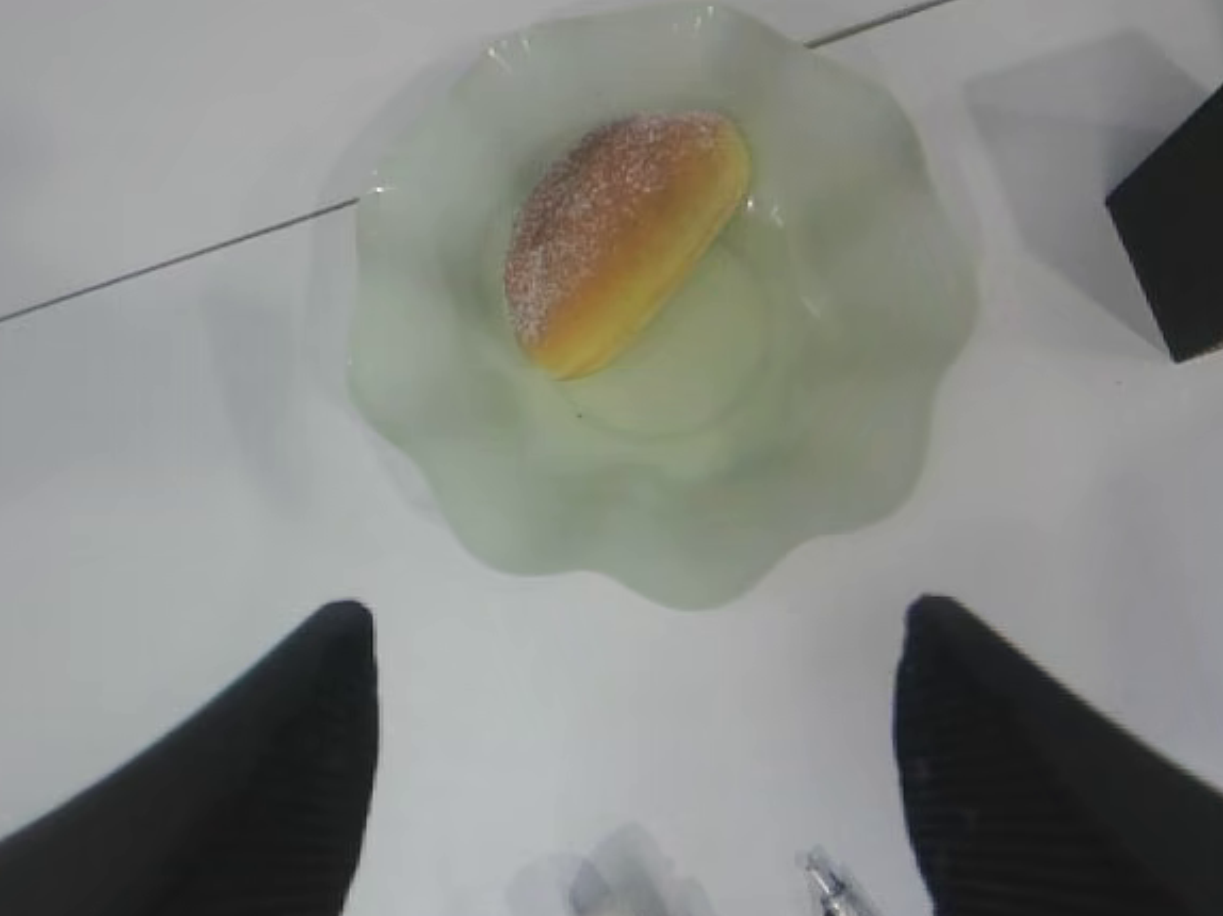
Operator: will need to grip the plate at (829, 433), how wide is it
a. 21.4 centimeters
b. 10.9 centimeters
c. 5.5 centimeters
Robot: a. 21.4 centimeters
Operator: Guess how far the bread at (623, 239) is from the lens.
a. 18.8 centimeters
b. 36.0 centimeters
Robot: b. 36.0 centimeters
